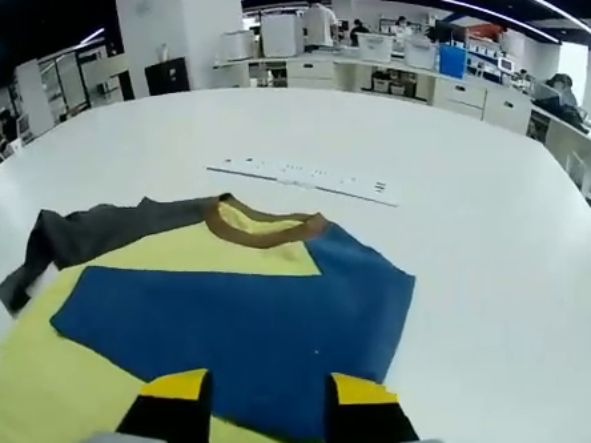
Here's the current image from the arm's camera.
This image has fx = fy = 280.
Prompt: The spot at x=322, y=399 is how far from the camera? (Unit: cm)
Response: 15.0

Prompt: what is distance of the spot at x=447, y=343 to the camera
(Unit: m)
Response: 0.182

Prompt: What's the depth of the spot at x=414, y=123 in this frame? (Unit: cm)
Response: 59.7

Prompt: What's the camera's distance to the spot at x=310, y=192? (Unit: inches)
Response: 13.9

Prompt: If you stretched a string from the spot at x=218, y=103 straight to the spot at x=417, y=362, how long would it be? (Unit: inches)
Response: 33.3

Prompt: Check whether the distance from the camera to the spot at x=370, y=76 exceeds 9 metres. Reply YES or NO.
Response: NO

